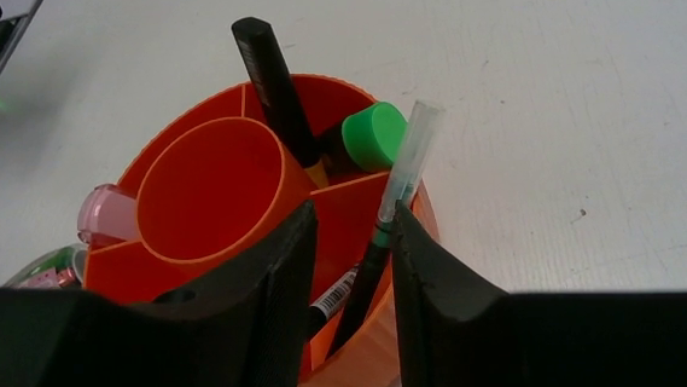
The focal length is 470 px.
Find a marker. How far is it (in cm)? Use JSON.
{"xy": [254, 35], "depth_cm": 19.7}
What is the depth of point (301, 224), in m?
0.122
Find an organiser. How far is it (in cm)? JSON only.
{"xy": [216, 180], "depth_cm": 21.0}
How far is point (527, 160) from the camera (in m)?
0.278
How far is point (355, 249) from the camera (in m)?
0.209
